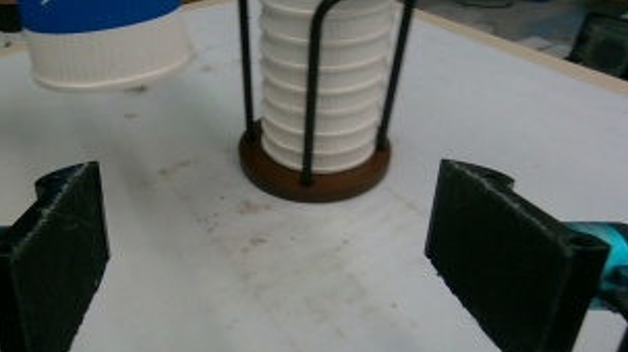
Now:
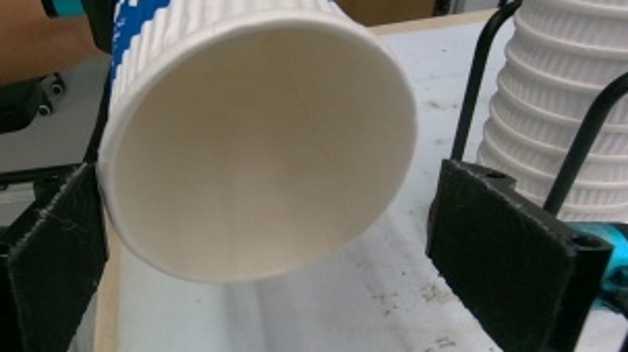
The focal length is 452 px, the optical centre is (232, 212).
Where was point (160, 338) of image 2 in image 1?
hidden
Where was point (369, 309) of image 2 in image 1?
[196, 230]
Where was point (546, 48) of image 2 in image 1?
out of view
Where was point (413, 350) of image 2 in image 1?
[232, 253]
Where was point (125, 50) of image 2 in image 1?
moved
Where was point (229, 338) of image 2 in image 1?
hidden
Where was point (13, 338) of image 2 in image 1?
on the gripper
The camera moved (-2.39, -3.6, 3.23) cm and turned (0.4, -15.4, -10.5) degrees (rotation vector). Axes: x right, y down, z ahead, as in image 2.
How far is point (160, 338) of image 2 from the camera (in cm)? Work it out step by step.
In image 1: hidden, so can't triangulate
Depth ≈ 24.0 cm
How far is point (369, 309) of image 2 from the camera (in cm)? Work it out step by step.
In image 1: (196, 230)
Lens distortion: small
With the camera's turn undone = (196, 230) rotated by (-0.4, 15.4, 10.5) degrees = (315, 238)
Shift in y = 238 - 309 = -71 px
Pixels from centre = 238 - 212 = 26 px
Depth = (focal length * move down - pixels from centre * move ahead) / shift = (452 * (-3.6) - 26 * 3.23) / (-71) = (-1627.2 - 83.98) / (-71) = -1711.18 / (-71) = 24.1 cm
